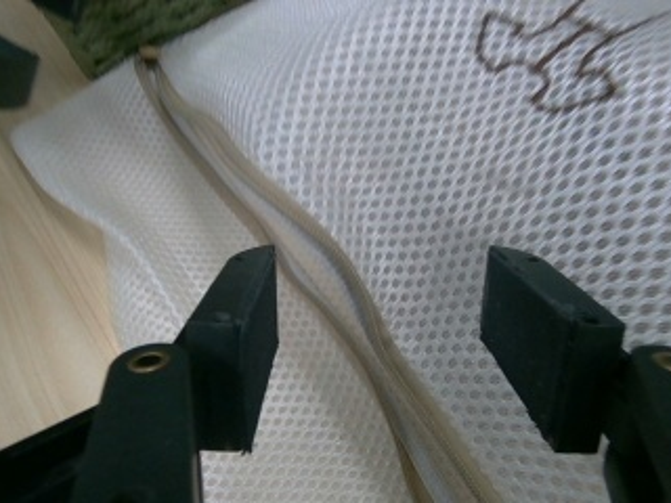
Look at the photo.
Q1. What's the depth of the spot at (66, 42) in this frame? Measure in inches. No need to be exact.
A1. 9 inches or so.

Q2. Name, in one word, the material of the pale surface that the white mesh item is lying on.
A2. Wood

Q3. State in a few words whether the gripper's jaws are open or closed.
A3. Open, jaws apart

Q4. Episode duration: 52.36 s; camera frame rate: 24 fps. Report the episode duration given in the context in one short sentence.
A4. The episode duration is 52.36 s.

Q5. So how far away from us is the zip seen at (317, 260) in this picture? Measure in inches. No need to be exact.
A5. Around 7 inches.

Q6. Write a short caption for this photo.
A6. Gripper above a white mesh bag

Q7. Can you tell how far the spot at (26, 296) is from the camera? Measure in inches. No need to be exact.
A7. Approximately 8 inches.

